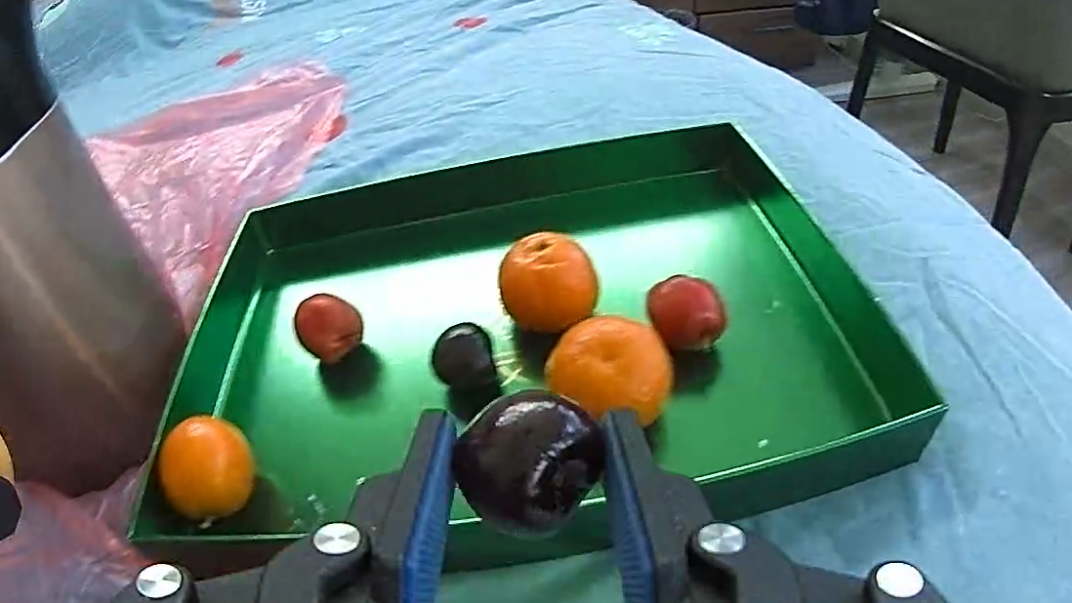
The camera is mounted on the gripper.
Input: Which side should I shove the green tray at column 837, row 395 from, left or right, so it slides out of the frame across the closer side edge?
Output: left
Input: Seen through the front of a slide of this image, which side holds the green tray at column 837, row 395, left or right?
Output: right
